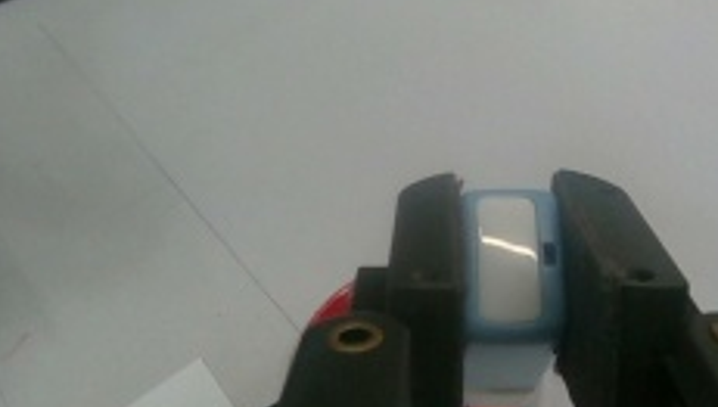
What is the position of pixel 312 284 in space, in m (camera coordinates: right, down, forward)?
(-0.017, 0.030, 0.260)

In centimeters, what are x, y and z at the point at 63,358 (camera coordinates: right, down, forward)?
(-10.5, 5.6, 25.9)

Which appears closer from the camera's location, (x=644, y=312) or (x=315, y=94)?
(x=644, y=312)

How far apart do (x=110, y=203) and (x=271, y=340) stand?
0.114 metres

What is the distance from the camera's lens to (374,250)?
266 mm

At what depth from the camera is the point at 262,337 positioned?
24.8 cm

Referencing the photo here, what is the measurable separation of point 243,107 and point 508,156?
137 millimetres

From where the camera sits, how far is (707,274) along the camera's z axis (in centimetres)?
22.6

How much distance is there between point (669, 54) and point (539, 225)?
269mm

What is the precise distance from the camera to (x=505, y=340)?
0.085 m

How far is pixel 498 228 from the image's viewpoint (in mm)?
91

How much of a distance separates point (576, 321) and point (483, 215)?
0.065ft

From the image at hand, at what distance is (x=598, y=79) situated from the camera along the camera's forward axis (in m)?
0.310

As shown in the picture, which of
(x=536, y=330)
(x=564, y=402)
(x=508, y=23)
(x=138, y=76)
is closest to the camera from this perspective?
(x=536, y=330)

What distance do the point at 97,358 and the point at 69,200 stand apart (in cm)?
9.3

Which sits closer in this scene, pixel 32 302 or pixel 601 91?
pixel 32 302

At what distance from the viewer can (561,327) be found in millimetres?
84

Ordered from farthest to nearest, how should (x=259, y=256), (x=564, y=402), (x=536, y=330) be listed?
(x=259, y=256) > (x=564, y=402) > (x=536, y=330)

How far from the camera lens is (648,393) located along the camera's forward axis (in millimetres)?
71

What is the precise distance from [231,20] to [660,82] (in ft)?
0.798

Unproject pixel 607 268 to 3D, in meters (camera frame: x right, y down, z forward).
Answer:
(0.027, 0.007, 0.072)

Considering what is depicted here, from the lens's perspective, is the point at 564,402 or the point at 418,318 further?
the point at 564,402

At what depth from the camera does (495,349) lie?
87mm
